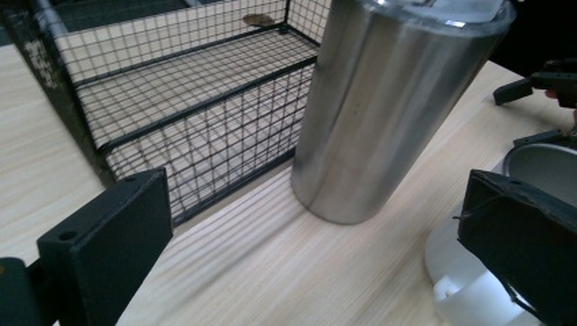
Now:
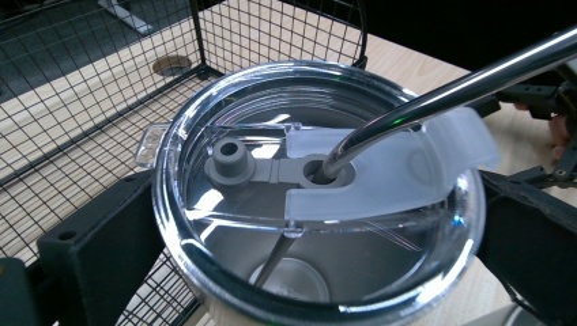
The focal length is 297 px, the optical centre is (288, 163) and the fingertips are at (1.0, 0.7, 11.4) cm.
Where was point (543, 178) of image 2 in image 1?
[562, 138]
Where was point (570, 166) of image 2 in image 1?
out of view
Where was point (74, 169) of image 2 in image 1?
[164, 74]
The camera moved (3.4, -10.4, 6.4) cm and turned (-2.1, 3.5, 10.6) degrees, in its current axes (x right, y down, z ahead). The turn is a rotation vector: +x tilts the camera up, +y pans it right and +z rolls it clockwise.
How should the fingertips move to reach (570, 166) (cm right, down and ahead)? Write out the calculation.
Same point in image 1: out of view, so can't triangulate
Depth ≈ 23.8 cm
Right of the camera ≈ 22.9 cm
Down from the camera ≈ 0.2 cm
Offset = (right, down, depth) - fingertips = (22.9, 0.2, 23.8) - (1.0, 0.7, 11.4) = (21.9, -0.5, 12.4) cm
Would the fingertips close on that exact spot? no
